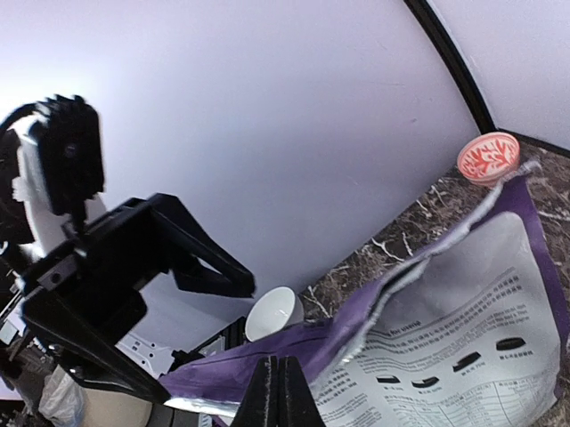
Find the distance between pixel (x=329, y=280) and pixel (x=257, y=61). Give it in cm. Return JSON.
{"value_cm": 42.9}
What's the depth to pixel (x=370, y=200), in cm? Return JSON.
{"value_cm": 60.8}
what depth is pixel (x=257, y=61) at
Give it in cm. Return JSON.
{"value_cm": 48.3}
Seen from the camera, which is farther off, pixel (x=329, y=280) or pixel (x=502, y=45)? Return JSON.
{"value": "pixel (x=329, y=280)"}
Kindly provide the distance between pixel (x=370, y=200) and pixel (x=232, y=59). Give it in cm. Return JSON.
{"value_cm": 38.4}
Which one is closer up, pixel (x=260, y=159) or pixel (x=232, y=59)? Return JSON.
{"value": "pixel (x=232, y=59)"}
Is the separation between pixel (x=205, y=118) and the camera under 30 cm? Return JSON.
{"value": false}
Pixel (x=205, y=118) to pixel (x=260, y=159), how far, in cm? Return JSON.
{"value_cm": 12.5}
